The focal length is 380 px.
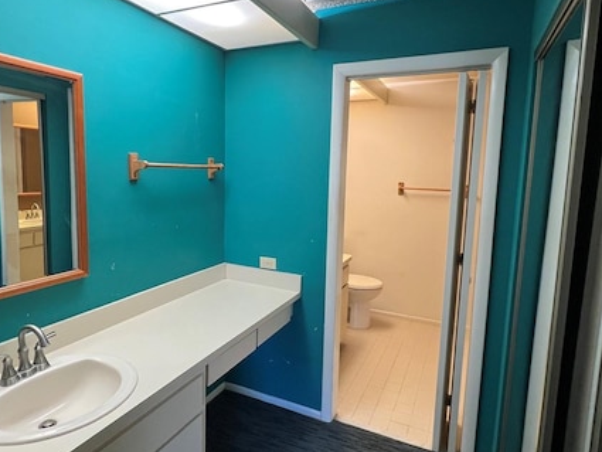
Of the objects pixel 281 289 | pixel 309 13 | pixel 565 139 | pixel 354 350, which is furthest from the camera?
pixel 354 350

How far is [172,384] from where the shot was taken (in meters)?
1.37

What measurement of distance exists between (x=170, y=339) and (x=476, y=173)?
5.46 feet

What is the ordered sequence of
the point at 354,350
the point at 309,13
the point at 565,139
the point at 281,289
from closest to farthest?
1. the point at 565,139
2. the point at 309,13
3. the point at 281,289
4. the point at 354,350

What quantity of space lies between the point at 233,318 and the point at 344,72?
143 cm

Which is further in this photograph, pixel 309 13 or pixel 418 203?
pixel 418 203

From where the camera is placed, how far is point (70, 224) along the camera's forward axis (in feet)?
5.15

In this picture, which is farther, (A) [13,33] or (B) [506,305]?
(B) [506,305]

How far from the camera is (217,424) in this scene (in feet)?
7.67

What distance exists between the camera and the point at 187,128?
7.00ft

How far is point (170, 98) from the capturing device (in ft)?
6.56

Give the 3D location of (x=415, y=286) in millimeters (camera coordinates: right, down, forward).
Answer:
(1164, 613, 4026)

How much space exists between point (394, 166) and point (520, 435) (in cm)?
277

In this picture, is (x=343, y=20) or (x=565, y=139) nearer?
(x=565, y=139)

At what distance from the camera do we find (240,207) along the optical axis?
2.48 meters

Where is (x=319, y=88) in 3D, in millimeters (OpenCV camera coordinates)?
(99, -785, 2153)

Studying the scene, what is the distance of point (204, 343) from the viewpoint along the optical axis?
1660 millimetres

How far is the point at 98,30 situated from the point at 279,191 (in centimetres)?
123

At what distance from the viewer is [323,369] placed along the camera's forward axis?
7.81 ft

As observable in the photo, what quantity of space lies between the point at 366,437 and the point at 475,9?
2329 millimetres

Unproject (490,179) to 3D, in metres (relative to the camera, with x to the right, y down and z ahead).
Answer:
(0.90, -0.23, 1.86)

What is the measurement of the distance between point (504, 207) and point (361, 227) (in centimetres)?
234

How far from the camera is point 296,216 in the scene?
7.59 feet
